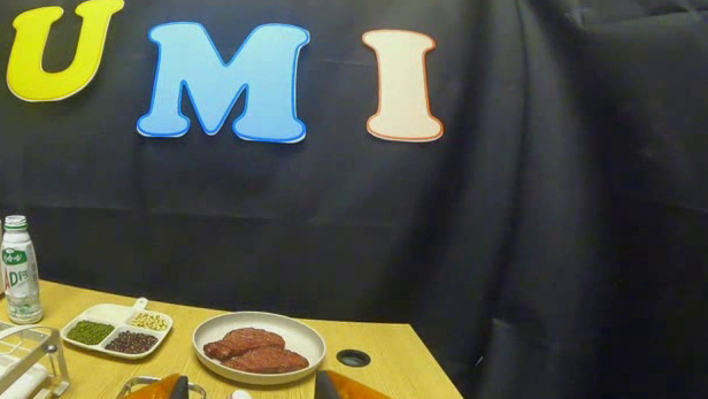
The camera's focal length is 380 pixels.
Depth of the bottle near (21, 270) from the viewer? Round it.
39 cm
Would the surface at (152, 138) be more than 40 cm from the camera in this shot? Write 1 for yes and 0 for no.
1
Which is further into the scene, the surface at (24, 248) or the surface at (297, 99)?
the surface at (297, 99)
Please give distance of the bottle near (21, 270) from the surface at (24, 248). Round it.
4 cm
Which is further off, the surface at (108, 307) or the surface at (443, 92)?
the surface at (443, 92)
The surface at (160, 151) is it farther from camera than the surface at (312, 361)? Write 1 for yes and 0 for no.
1
